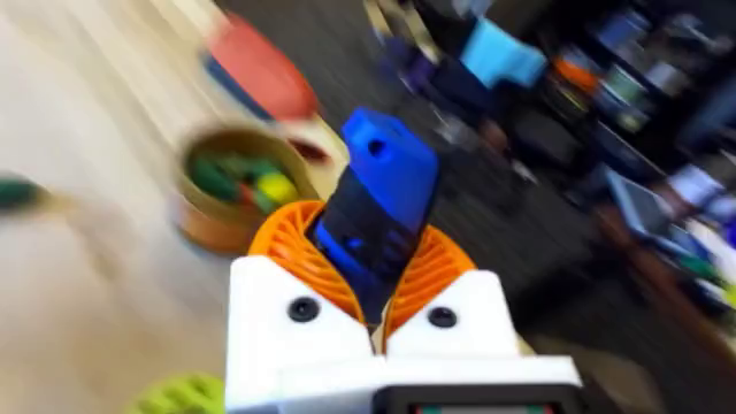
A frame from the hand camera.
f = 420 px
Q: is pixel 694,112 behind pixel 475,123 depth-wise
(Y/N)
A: Y
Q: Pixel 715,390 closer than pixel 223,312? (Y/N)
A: N
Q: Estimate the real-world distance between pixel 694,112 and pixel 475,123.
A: ~185 centimetres
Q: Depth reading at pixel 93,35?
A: Looks like 63 centimetres.
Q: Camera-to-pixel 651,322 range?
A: About 243 centimetres.
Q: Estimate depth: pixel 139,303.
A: It's 40 centimetres away.
